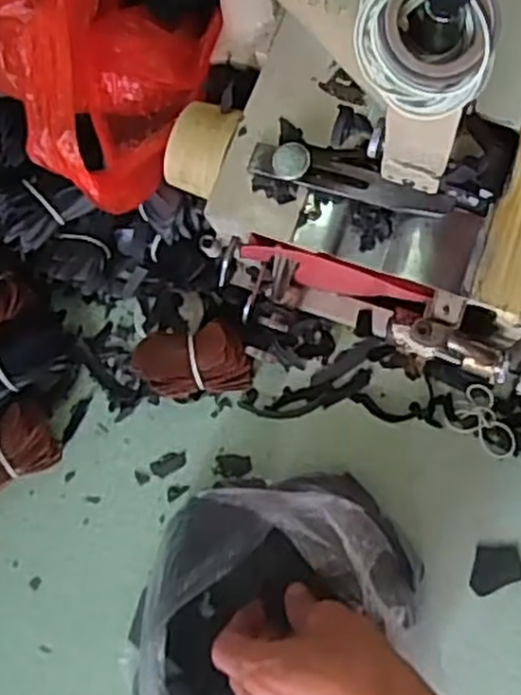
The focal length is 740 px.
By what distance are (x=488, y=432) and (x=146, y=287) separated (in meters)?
0.29

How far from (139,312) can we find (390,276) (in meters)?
0.24

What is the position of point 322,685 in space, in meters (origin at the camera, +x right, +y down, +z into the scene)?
(0.039, 0.180, 0.458)

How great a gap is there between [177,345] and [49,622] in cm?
20.8

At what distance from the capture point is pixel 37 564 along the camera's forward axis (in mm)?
612

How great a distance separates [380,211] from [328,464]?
0.692 ft

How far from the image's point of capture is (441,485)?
57.2cm

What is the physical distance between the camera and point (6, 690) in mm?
608

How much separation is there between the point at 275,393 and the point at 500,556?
0.666 feet

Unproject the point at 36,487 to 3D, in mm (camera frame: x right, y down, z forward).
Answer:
(-159, 95, 619)

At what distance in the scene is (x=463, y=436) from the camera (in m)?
0.57

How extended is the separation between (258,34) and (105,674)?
455 millimetres

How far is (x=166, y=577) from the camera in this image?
1.702 feet

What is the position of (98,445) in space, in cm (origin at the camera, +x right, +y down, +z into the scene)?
(-11.6, 6.6, 61.5)

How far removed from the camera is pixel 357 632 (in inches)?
18.83

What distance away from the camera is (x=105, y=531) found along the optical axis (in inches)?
23.86

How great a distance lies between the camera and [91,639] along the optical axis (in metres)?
0.60

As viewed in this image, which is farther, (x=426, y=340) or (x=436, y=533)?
(x=436, y=533)

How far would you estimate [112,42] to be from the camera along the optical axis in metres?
0.52
